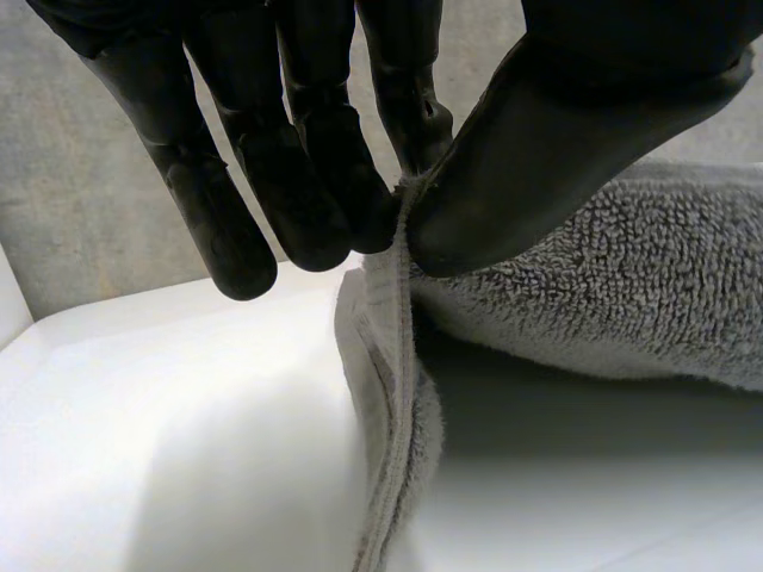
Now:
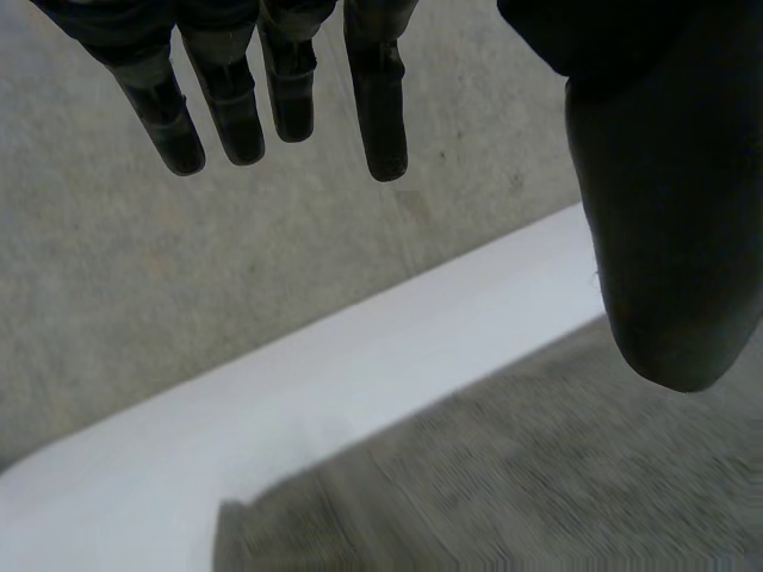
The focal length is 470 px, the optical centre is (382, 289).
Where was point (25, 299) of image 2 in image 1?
[91, 163]
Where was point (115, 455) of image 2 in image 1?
[149, 318]
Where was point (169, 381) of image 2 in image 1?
[205, 271]
